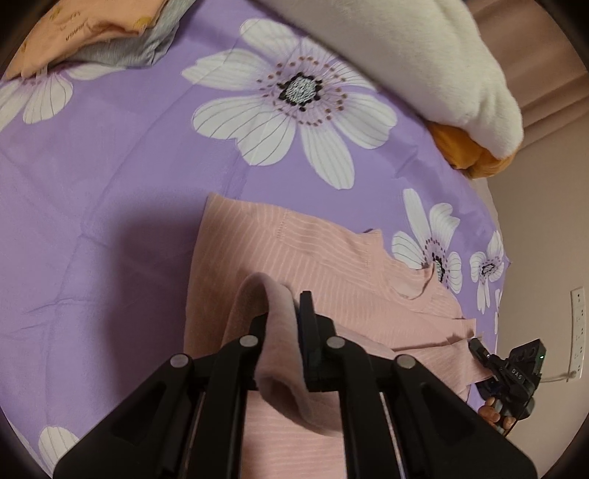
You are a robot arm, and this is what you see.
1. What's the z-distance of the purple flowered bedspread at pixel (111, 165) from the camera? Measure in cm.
The z-distance from the camera to the purple flowered bedspread at pixel (111, 165) is 10.9 centimetres.
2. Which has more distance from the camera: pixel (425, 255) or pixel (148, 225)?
Between pixel (148, 225) and pixel (425, 255), the more distant from the lens is pixel (425, 255).
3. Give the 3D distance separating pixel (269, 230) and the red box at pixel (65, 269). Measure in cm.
The camera can't see the red box from here.
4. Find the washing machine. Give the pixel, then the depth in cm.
There isn't a washing machine in this view.
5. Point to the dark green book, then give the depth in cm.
I can't tell, because I don't see any dark green book.
